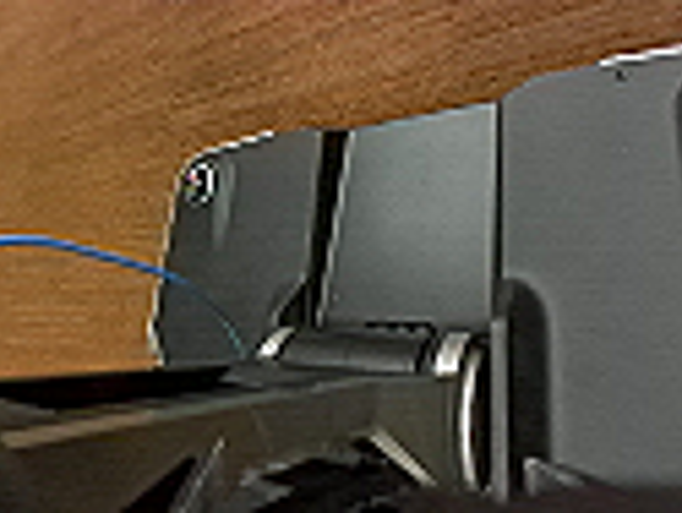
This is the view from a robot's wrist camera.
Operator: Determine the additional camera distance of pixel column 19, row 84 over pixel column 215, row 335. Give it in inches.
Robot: 26.6 inches
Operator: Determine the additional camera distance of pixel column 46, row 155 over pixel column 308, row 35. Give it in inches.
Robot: 11.9 inches
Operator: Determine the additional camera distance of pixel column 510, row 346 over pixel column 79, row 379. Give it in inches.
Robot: 6.8 inches
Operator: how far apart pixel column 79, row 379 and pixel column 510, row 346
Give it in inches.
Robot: 12.4 inches
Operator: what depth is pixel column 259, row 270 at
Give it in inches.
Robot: 22.1 inches
